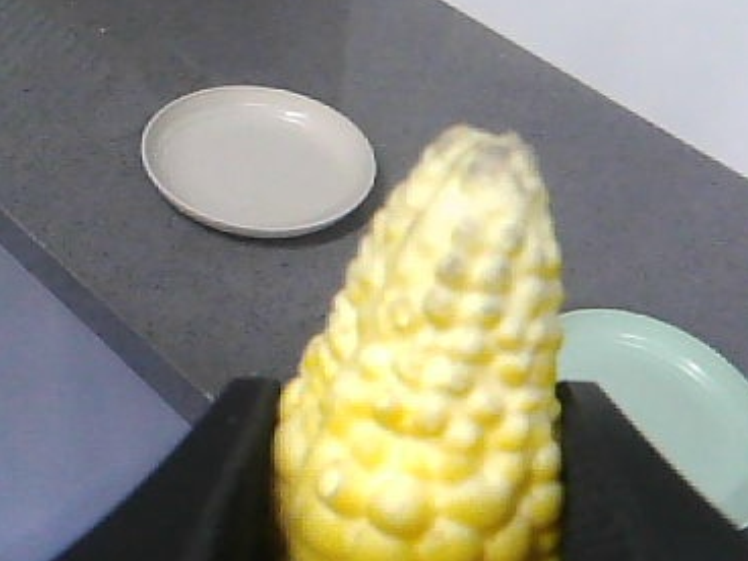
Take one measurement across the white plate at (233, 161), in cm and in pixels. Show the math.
Physical size ≈ 19.5 cm
Edges: (143, 161), (375, 161)
Size in pixels = 375 - 143 = 232 px
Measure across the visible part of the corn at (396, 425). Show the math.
Physical size ≈ 3.0 cm
Edges: (279, 423), (555, 428)
Size in pixels = sqrt((555 - 279)^2 + (428 - 423)^2) = 276 px
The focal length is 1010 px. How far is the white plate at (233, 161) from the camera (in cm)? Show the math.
Depth = focal length * physical size / size in pixels = 1010 * 19.5 / 232 = 84.9 cm
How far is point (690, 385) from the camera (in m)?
0.769
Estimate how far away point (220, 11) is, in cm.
107.3
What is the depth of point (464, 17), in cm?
117.1
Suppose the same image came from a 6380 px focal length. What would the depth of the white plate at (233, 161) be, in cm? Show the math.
Depth = focal length * physical size / size in pixels = 6380 * 19.5 / 232 = 536.2 cm
